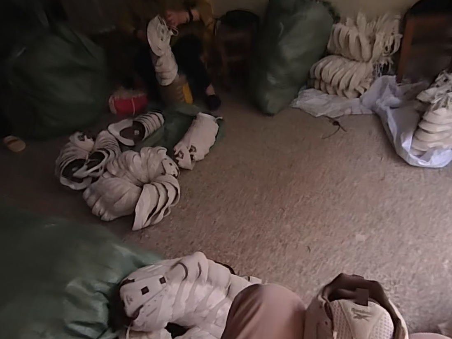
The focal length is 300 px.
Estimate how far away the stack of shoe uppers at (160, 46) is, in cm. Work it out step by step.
Edges: (156, 15), (170, 84)
Physical size ≈ 41.0 cm
Apparent size = √((170 - 156)² + (84 - 15)²) = 70 px
Depth = focal length × physical size / apparent size = 300 × 41.0 / 70 = 175.7 cm
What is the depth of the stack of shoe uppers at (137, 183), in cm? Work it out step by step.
Edges: (82, 194), (180, 194)
Physical size ≈ 42.9 cm
Apparent size = 180 - 82 = 98 px
Depth = focal length × physical size / apparent size = 300 × 42.9 / 98 = 131.3 cm
